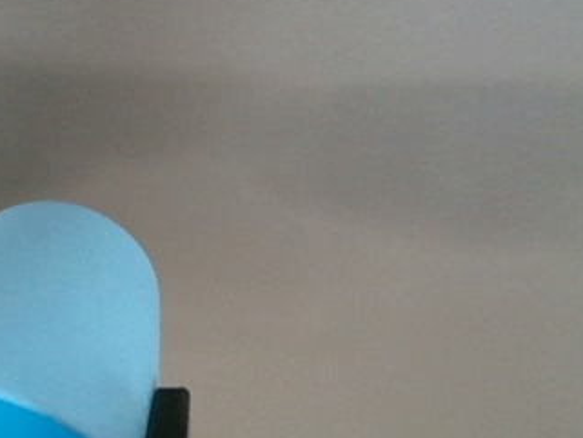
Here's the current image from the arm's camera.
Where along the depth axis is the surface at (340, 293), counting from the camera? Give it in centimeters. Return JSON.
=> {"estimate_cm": 34.9}
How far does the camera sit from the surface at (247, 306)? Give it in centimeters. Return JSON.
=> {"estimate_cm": 35.3}
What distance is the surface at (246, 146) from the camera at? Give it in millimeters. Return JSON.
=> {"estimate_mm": 303}
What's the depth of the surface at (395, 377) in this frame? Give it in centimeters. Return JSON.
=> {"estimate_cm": 38.0}
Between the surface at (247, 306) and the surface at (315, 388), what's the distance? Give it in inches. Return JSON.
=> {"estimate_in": 2.6}
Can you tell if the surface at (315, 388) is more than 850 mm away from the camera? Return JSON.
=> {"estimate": false}
